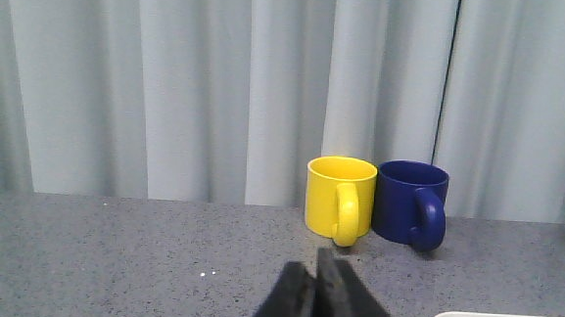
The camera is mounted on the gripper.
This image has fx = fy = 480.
| the yellow mug at pixel (340, 182) grasp width | 0.085 m |
| the yellow mug at pixel (340, 182) distance from viewpoint | 0.572 m |
| the yellow mug at pixel (340, 182) → the dark blue mug at pixel (409, 195) length | 0.084 m |
